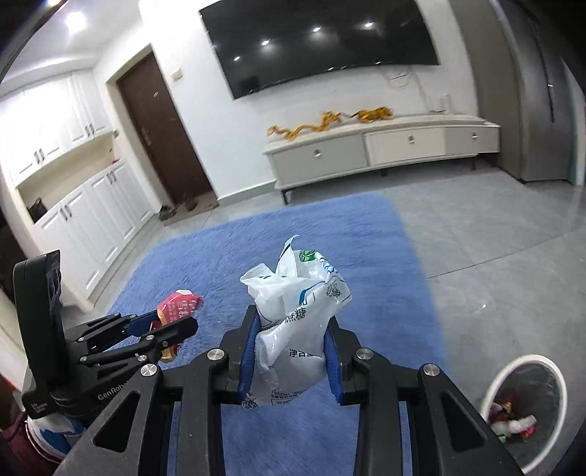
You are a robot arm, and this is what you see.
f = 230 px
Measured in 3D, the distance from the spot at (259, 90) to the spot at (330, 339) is 162.6 cm.
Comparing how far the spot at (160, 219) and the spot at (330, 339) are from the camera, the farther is the spot at (160, 219).
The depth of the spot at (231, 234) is 41.6 cm.
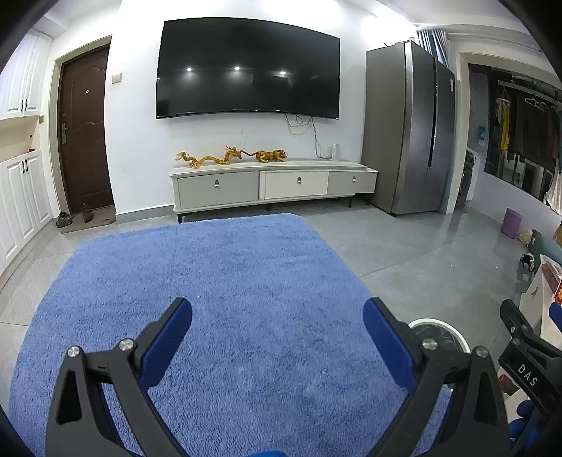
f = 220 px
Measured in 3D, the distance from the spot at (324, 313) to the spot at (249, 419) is 16.2 cm.
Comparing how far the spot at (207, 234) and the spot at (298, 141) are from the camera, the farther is the spot at (298, 141).
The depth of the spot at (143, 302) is 25.4 cm.
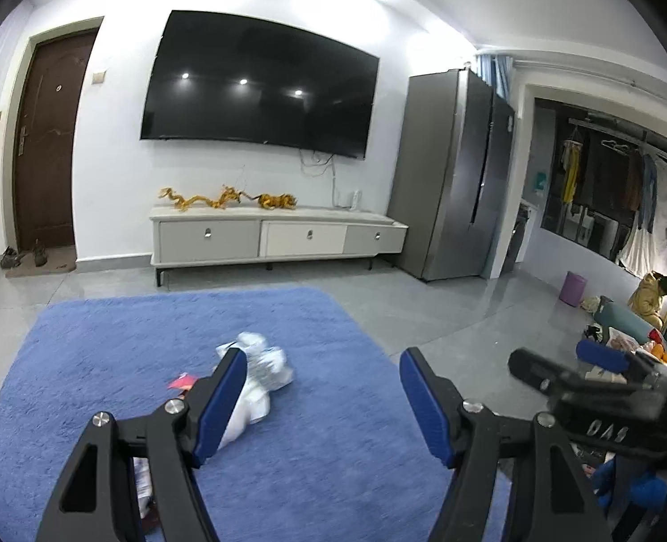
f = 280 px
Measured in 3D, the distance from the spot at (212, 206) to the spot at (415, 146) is 160.4 cm.
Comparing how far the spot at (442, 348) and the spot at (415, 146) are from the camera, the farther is the spot at (415, 146).
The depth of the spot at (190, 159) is 138.8 cm.
